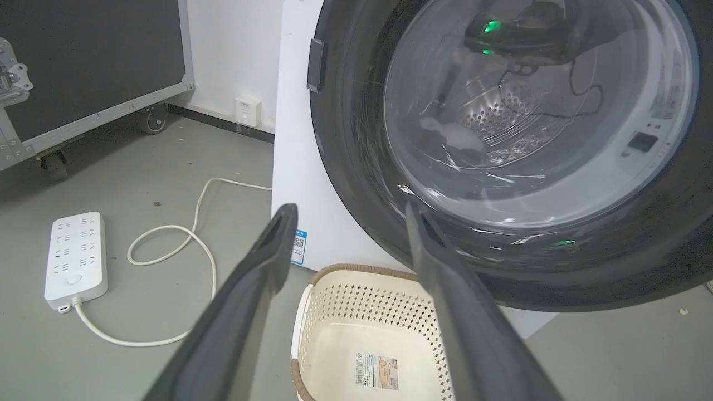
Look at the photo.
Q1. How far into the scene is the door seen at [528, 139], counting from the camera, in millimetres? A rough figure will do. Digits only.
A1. 396

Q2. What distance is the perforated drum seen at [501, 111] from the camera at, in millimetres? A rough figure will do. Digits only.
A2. 386

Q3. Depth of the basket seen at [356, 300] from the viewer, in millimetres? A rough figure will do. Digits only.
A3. 549

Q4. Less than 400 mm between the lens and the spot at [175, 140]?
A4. no

